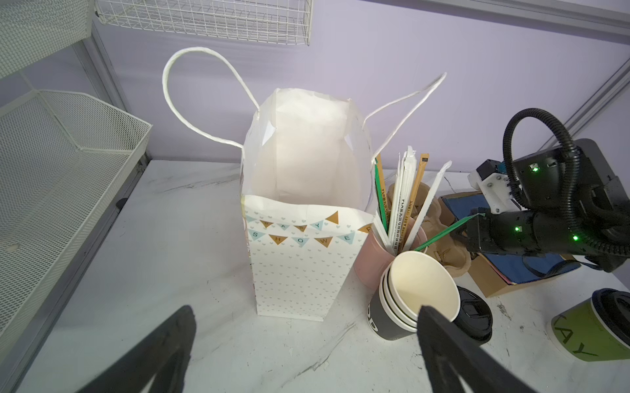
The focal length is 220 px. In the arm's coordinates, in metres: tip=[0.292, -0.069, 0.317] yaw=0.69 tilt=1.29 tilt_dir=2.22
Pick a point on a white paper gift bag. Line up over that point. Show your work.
White paper gift bag: at (299, 265)
Spot straight below the gripper: below the picture
Offset right in the picture: about 0.003 m
Offset up in the picture: about 0.092 m
Picture right, in the arm's axes = (cos(yaw), sin(yaw)) = (cos(0.69), sin(0.69)) = (0.771, 0.637)
Picture up, in the arm's axes = (-sin(yaw), cos(yaw)) = (-0.637, 0.771)
Move = offset right * picture right + offset up * picture up = 0.003 * (0.771, 0.637) + 0.092 * (-0.637, 0.771) = (-0.056, 0.073) m
New position = tip + move = (0.292, -0.069) + (-0.056, 0.073) = (0.236, 0.004) m
Length of the move = sqrt((-0.056)^2 + 0.073^2) = 0.092 m
Already lined up (within 0.02 m)? 0.092 >= 0.02, so no
